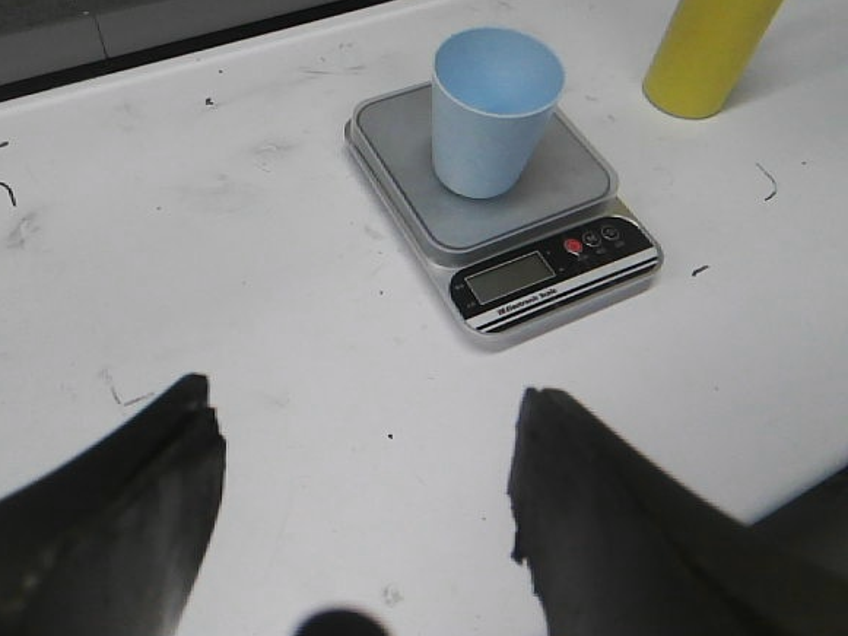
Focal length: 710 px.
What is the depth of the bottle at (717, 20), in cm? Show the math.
Physical size: about 6.2 cm
Endpoints: (679, 2), (759, 41)
Size in pixels = sqrt((759 - 679)^2 + (41 - 2)^2) = 89 px
Distance = focal length * physical size / size in pixels = 710 * 6.2 / 89 = 49.5 cm
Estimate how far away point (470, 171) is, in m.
0.431
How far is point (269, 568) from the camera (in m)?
0.356
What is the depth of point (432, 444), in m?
0.398
